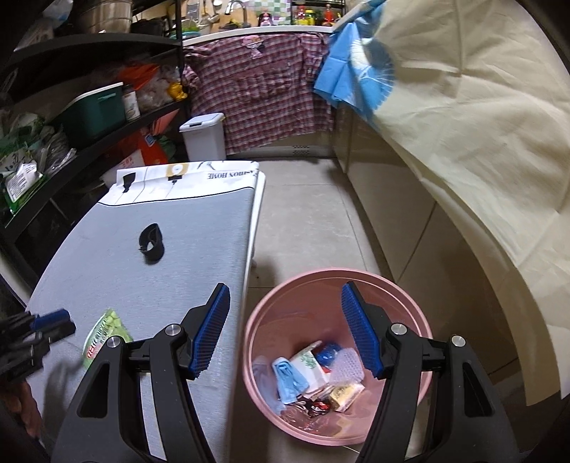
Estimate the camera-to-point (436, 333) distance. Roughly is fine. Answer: approximately 295 mm
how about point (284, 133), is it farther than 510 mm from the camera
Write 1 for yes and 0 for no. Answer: 1
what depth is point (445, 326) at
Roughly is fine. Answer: approximately 273 mm
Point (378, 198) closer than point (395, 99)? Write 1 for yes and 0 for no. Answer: 0
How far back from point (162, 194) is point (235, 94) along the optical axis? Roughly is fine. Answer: approximately 549 mm
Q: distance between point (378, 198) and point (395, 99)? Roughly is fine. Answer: approximately 326 mm
